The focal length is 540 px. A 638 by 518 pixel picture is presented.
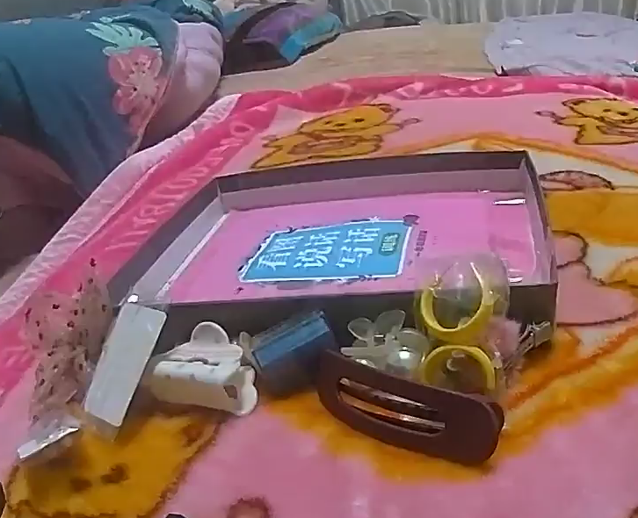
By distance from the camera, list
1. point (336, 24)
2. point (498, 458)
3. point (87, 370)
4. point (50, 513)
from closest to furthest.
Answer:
point (498, 458)
point (50, 513)
point (87, 370)
point (336, 24)

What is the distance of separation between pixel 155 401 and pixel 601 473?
0.25 meters

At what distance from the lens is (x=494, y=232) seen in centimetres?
40.1

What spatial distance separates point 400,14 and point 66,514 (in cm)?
274.4

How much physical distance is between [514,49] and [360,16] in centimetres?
190.6

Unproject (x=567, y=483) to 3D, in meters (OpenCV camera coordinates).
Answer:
(0.105, 0.094, 0.198)

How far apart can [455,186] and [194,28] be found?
97.1cm

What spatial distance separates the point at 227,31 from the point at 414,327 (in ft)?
4.50

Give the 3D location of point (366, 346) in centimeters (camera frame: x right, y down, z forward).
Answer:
(2.6, 4.7, 28.7)

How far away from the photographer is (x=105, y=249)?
0.56m

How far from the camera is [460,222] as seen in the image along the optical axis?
16.68 inches

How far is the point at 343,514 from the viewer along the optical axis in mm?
210

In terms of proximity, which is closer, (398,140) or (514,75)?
(398,140)

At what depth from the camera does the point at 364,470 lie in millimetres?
229

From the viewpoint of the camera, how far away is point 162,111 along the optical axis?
2.913 ft

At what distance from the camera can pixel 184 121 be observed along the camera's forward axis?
1007mm

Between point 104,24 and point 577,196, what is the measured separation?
73.1 centimetres

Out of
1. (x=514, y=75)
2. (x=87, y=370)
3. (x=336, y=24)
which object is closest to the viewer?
(x=87, y=370)

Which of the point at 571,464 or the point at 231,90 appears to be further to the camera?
the point at 231,90

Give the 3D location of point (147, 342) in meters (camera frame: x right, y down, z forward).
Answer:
(-0.100, 0.044, 0.298)

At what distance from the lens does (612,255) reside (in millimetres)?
351

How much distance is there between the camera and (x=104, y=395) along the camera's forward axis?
29.2 centimetres

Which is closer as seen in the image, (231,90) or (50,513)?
(50,513)
